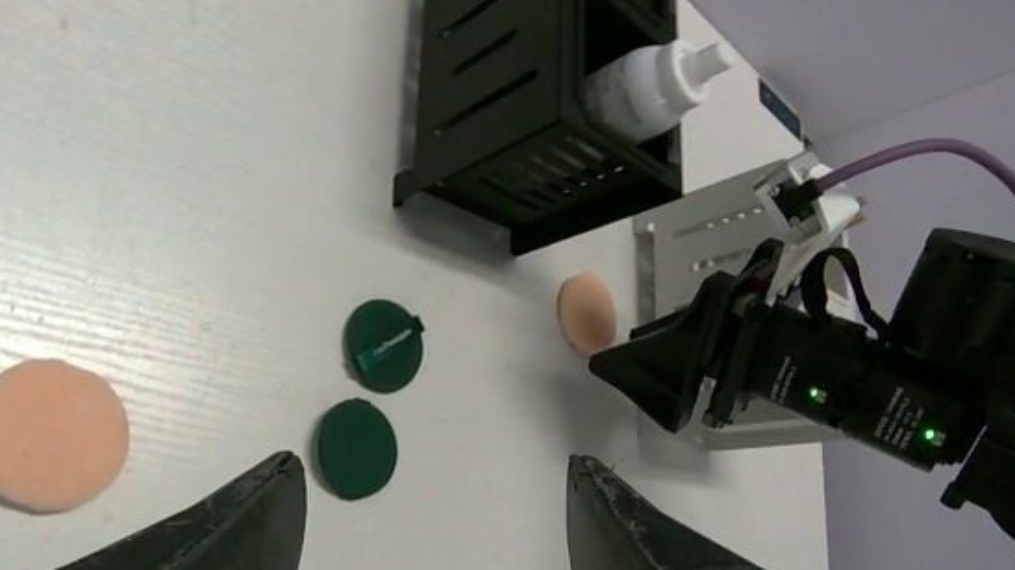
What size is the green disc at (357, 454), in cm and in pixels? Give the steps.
Actual span ~ 5.2 cm
Edges: (357, 400), (357, 498)
Span in the image = 498 - 400 = 98 px
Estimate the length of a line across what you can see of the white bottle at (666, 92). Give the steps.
Actual span ~ 3.9 cm
Edges: (642, 48), (680, 118)
Span in the image = sqrt((680 - 642)**2 + (118 - 48)**2) = 80 px
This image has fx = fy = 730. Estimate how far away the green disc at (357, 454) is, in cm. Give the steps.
Depth = focal length * actual span / span in the image = 730 * 5.2 / 98 = 38.7 cm
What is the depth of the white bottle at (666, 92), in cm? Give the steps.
Depth = focal length * actual span / span in the image = 730 * 3.9 / 80 = 35.6 cm
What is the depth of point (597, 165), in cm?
39.2
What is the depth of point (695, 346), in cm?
41.9
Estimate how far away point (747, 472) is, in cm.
67.1
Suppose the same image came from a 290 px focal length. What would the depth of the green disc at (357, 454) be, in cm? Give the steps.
Depth = focal length * actual span / span in the image = 290 * 5.2 / 98 = 15.4 cm
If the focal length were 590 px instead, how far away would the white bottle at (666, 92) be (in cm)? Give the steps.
Depth = focal length * actual span / span in the image = 590 * 3.9 / 80 = 28.8 cm
